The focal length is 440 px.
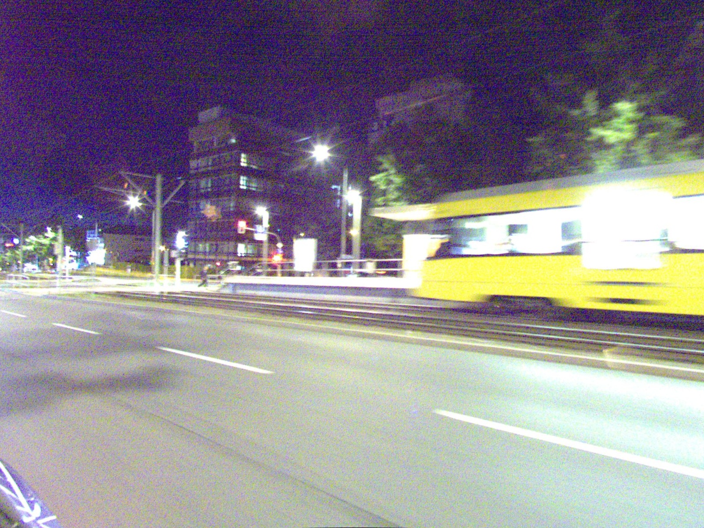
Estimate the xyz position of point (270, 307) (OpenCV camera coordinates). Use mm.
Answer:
(-3161, 1656, 17102)

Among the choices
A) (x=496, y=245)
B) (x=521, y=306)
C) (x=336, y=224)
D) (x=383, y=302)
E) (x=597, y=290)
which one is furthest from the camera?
(x=336, y=224)

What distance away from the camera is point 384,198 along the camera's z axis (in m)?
41.3

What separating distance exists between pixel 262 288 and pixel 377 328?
54.4 ft

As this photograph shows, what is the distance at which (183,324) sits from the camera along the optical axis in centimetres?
1143

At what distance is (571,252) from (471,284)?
2.86m

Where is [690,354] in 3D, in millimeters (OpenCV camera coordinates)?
(5287, 1379, 6776)

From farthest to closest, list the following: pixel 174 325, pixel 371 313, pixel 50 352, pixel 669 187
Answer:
pixel 371 313 > pixel 174 325 > pixel 669 187 > pixel 50 352

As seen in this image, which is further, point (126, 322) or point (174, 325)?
point (126, 322)

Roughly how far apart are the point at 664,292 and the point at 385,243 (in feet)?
109

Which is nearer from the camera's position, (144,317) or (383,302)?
(144,317)

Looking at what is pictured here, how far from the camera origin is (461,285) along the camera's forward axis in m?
13.0

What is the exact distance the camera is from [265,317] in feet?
43.5

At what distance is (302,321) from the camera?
1228 cm

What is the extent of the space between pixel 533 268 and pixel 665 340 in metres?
3.68

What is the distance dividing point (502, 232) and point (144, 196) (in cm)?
2160

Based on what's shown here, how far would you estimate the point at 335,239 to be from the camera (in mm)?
53297

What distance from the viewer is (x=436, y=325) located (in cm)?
1184

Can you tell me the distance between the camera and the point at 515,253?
13.6 m

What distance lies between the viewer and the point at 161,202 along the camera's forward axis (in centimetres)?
2747

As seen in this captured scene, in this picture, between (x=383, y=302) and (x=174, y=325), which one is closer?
(x=174, y=325)

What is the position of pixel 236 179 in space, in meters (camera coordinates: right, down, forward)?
(-19.70, -14.09, 75.32)

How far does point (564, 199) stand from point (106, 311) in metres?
14.9
